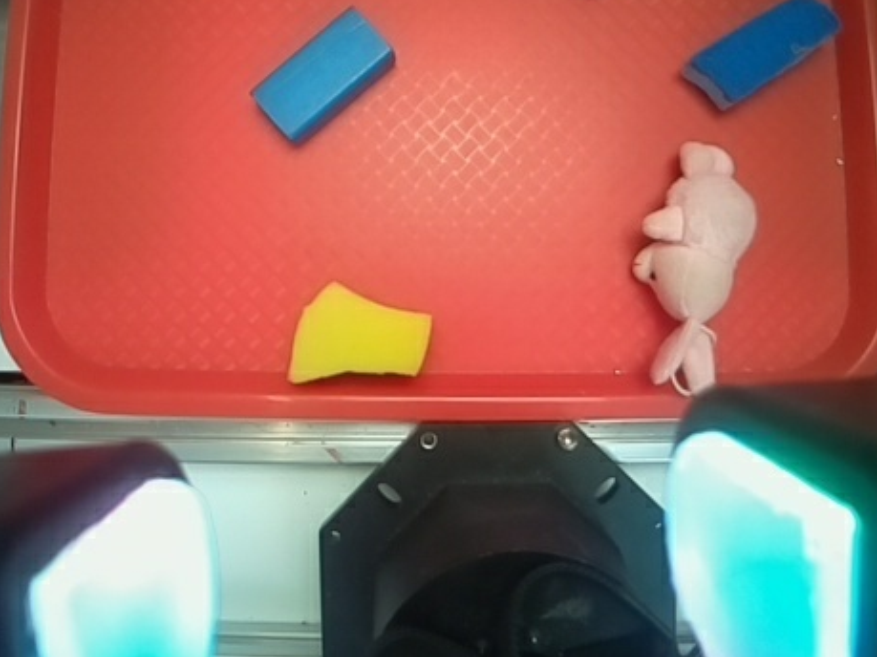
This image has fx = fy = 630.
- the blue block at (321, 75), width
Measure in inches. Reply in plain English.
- The real-world width of the blue block at (321, 75) is close to 1.3 inches.
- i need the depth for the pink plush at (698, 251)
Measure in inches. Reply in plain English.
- The pink plush at (698, 251) sits 10.3 inches from the camera.
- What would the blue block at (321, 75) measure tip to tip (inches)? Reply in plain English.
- The real-world length of the blue block at (321, 75) comes to approximately 2.5 inches.
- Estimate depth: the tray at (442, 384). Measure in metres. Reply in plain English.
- From the viewpoint of this photo, the tray at (442, 384) is 0.279 metres away.
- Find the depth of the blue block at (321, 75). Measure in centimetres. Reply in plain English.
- From the viewpoint of this photo, the blue block at (321, 75) is 28.5 centimetres away.
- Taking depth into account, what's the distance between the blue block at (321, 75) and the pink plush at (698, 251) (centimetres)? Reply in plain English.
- Taking depth into account, the blue block at (321, 75) and the pink plush at (698, 251) are 18.2 centimetres apart.
